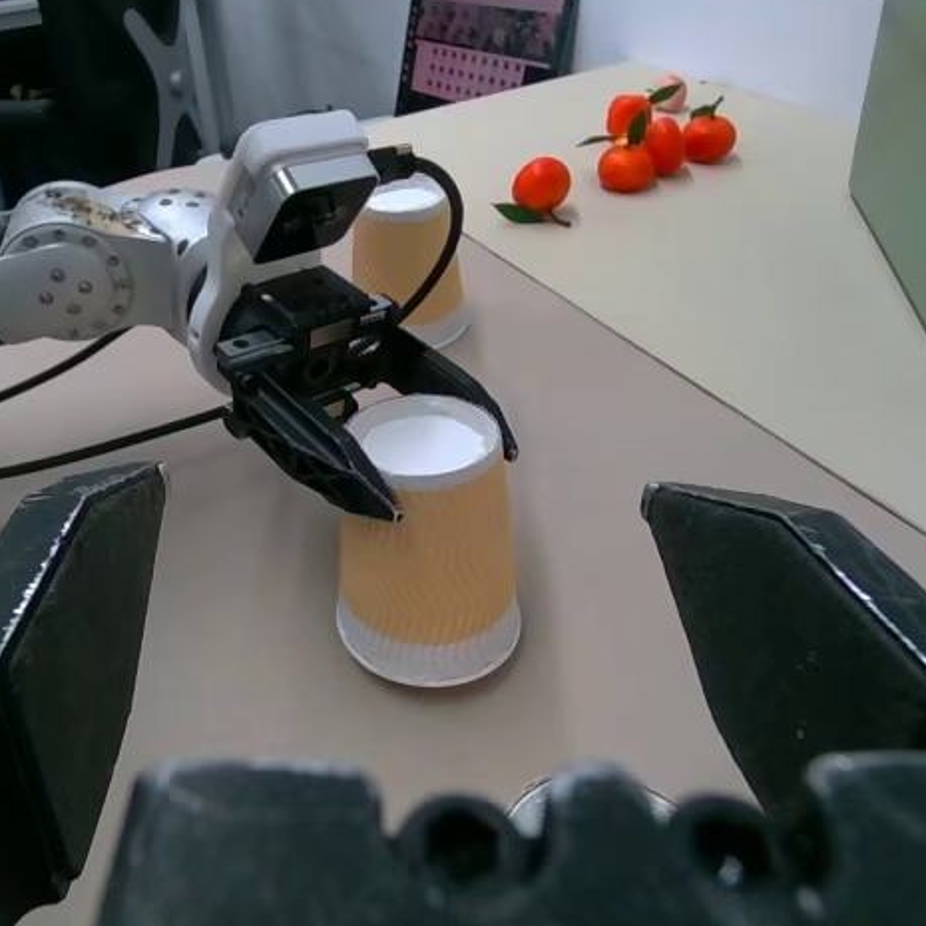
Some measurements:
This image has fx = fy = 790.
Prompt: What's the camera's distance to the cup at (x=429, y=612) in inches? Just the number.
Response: 10.7

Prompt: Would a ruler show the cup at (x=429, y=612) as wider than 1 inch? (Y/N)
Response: Y.

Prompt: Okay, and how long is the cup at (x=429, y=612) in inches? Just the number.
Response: 4.1

